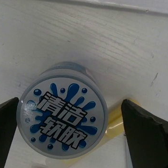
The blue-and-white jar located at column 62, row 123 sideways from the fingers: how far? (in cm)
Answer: Left 0.4 centimeters.
